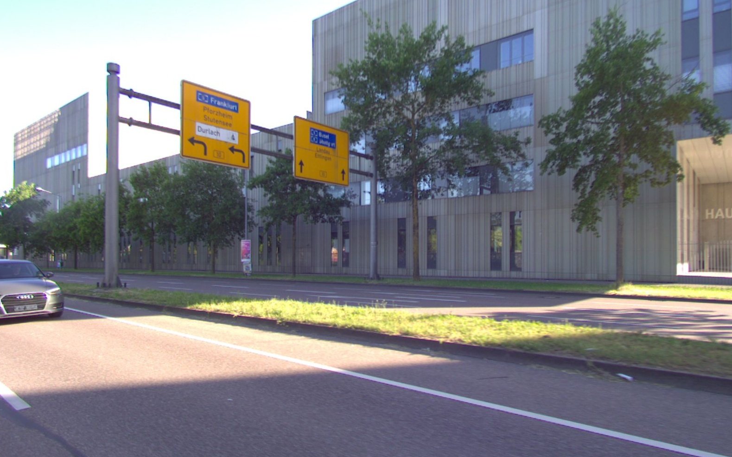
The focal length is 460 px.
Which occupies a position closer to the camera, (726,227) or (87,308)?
(87,308)

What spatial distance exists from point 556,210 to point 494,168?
520 cm

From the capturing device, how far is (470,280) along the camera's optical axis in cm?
2664

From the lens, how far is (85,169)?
7330 centimetres

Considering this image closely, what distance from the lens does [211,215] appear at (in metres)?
40.8

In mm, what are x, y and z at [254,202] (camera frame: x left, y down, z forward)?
(8993, -2069, 37451)

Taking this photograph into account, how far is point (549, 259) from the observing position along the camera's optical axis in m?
27.4

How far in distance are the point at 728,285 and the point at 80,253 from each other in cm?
6713

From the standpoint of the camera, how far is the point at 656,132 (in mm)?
17642

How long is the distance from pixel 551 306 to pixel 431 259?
19.0m

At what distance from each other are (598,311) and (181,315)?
1051 centimetres

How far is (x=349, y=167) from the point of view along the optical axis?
2513 centimetres

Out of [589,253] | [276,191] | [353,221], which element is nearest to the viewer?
[589,253]

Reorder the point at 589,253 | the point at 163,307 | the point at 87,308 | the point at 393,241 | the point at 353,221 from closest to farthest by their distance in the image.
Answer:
the point at 163,307 < the point at 87,308 < the point at 589,253 < the point at 393,241 < the point at 353,221

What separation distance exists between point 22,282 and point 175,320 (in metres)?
4.48

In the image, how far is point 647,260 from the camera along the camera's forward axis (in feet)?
79.2

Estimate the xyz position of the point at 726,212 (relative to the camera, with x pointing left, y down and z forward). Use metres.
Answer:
(-28.54, -1.23, 36.59)

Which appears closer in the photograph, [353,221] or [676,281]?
[676,281]

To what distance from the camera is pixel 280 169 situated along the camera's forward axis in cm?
3264

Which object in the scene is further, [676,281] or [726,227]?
[726,227]

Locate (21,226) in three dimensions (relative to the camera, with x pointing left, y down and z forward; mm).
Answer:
(51534, -289, 69361)

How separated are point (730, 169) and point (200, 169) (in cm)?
4257

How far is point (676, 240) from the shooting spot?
23.5 m
